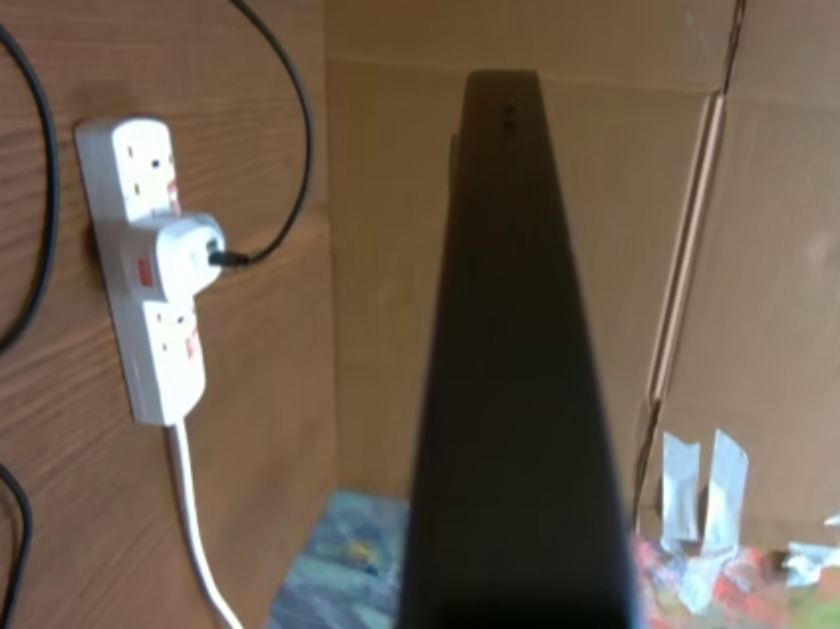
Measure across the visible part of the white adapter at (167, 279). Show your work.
Physical span: about 20.3 cm
Endpoints: (134, 120), (194, 403)
Span in the image = sqrt((194 - 134)^2 + (403 - 120)^2) = 289 px
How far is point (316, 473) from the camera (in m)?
0.860
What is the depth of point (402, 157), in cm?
76.6
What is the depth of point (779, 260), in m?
0.767
